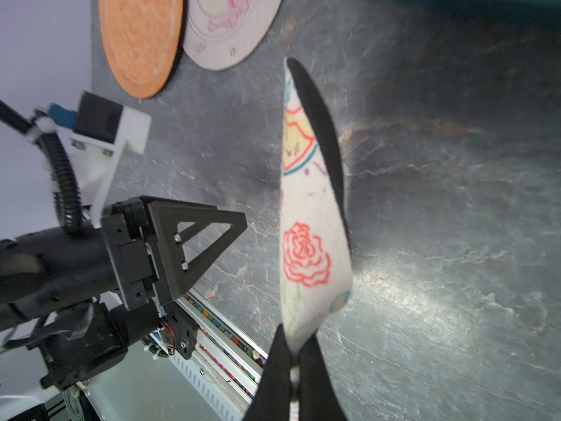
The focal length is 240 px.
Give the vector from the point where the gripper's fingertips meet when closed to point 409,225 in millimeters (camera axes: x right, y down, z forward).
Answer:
(102, -38, 93)

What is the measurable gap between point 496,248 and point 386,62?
5.97 inches

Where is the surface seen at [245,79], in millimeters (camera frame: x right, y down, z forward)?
(-37, -133, 255)

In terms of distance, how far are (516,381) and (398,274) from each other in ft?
0.334

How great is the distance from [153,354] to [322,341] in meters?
0.366

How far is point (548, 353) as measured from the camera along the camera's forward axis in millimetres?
155

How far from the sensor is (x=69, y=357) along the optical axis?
0.989 feet

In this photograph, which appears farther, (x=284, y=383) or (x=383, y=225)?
(x=383, y=225)

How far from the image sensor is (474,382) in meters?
0.182

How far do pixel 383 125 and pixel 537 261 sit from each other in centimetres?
13.5

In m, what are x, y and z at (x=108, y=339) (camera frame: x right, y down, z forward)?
(-0.233, 0.164, 0.332)

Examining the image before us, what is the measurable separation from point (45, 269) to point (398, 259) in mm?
257

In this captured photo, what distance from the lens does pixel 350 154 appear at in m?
0.206

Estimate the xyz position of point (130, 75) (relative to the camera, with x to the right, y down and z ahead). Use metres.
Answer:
(-0.226, -0.190, 0.361)

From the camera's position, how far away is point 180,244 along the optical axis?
0.568 feet

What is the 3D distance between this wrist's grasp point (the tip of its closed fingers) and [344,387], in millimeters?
208

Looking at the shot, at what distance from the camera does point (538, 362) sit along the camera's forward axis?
158 millimetres

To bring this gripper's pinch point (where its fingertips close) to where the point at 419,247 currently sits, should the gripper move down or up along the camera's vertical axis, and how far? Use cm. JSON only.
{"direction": "up", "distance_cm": 2.1}

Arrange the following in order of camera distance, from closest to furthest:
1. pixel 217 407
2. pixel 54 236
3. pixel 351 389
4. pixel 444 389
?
pixel 54 236, pixel 444 389, pixel 351 389, pixel 217 407

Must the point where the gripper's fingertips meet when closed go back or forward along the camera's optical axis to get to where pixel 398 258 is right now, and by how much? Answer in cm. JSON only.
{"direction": "forward", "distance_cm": 10.2}

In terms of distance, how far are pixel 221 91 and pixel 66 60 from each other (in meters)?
0.360

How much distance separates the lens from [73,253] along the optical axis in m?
0.168

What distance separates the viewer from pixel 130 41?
0.350 m

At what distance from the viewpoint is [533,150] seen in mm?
143

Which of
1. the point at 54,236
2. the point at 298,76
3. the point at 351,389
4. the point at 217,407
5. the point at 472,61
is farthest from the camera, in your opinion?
the point at 217,407

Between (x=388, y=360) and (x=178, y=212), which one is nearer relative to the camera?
(x=178, y=212)

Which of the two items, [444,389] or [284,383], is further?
[444,389]
